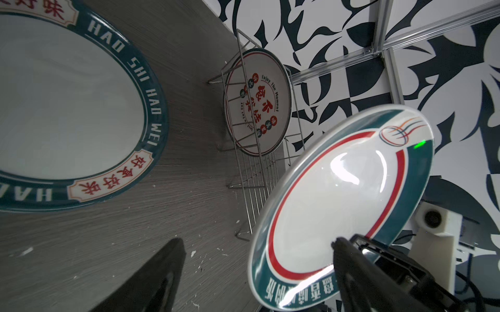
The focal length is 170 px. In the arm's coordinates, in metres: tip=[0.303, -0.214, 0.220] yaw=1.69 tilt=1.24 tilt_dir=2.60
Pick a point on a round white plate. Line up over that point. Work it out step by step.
Round white plate: pixel (269, 106)
Where the gripper would land: (85, 237)
Gap right in the picture ≈ 0.178 m
Gap up in the picture ≈ 0.213 m
Picture right, in the arm's axes = (cos(yaw), sin(yaw)) = (cos(1.69), sin(1.69)) = (-0.119, 0.993)
Picture up, in the arm's axes = (-sin(yaw), cos(yaw)) = (-0.993, -0.119)
Move = gap right × picture right + gap up × picture up = 0.178 × (-0.119, 0.993) + 0.213 × (-0.993, -0.119) = (-0.233, 0.151) m
New position = tip + move = (0.303, -0.214) + (-0.233, 0.151) = (0.070, -0.063) m
Length of the move = √((-0.233)² + 0.151²) = 0.278 m
Lined up to begin with (within 0.02 m)? 0.278 ≥ 0.02, so no
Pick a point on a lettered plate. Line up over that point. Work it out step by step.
Lettered plate: pixel (351, 187)
Where the gripper would land: (85, 237)
Gap right in the picture ≈ 0.108 m
Gap up in the picture ≈ 0.042 m
Picture right, in the arm's axes = (cos(yaw), sin(yaw)) = (cos(1.69), sin(1.69)) = (-0.119, 0.993)
Picture up, in the arm's axes = (-sin(yaw), cos(yaw)) = (-0.993, -0.119)
Move = gap right × picture right + gap up × picture up = 0.108 × (-0.119, 0.993) + 0.042 × (-0.993, -0.119) = (-0.055, 0.102) m
New position = tip + move = (0.303, -0.214) + (-0.055, 0.102) = (0.248, -0.112) m
Length of the move = √((-0.055)² + 0.102²) = 0.116 m
Lined up to begin with (within 0.02 m)? 0.116 ≥ 0.02, so no
